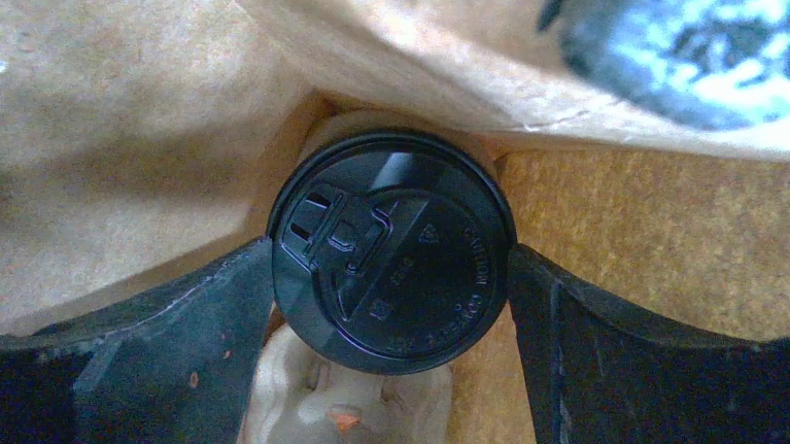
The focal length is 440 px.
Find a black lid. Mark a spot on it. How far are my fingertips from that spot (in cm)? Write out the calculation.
Where the fingertips would meet: at (389, 247), depth ~ 14.9 cm
Black lid: at (391, 228), depth ~ 13.6 cm
Forward = object depth - fingertip depth = 13.6 - 14.9 = -1.3 cm
Right of the fingertips ~ 0.1 cm
Down from the fingertips ~ -0.8 cm
Straight-line distance = sqrt(forward**2 + right**2 + down**2) = sqrt((-1.3)**2 + 0.1**2 + (-0.8)**2) = 1.5 cm
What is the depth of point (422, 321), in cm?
14.5
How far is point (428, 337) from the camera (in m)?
0.147
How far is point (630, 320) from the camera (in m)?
0.078
